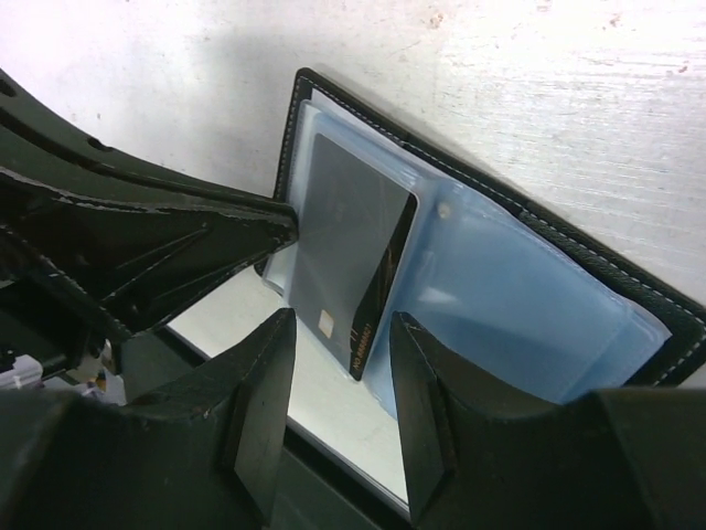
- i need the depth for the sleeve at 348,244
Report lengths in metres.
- Maybe 0.166 metres.
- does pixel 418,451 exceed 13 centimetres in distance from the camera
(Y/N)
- N
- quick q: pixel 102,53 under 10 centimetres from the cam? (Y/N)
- N
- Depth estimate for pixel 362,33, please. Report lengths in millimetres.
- That's 152 millimetres.
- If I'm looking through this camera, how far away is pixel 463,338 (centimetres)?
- Roughly 14.6 centimetres.
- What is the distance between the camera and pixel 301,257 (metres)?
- Around 0.190 metres.
